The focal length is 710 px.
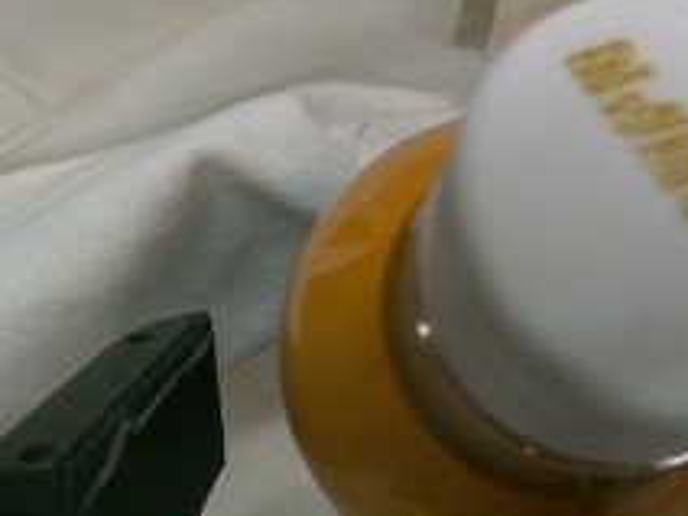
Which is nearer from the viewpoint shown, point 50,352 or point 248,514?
point 50,352

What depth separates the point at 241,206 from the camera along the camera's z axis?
12.6 centimetres

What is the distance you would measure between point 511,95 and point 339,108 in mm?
100

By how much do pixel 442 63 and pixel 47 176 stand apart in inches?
3.80

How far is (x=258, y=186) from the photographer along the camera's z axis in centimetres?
12.5

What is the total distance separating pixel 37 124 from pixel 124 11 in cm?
3.5

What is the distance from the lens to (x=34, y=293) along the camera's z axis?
0.110 m

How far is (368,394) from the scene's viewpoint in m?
0.066

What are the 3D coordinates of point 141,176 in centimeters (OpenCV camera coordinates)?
(-3.2, -1.3, 12.0)

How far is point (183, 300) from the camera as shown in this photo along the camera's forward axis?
12.7cm

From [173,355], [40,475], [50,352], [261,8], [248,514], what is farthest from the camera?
[248,514]

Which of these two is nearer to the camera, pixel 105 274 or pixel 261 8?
pixel 105 274

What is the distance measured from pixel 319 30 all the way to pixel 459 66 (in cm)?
3.5

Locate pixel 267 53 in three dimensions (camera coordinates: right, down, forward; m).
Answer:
(-0.017, -0.047, 0.171)

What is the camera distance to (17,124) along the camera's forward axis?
164 millimetres

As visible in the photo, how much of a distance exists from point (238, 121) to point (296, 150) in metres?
0.011

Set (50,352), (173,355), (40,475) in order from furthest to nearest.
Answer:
1. (50,352)
2. (173,355)
3. (40,475)

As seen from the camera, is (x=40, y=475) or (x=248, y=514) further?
(x=248, y=514)

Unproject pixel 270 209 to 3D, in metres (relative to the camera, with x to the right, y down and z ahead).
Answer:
(-0.012, -0.008, 0.127)

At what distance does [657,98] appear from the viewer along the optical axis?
0.138 feet

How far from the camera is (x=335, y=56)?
0.172m

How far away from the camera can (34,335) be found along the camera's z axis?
0.359 feet
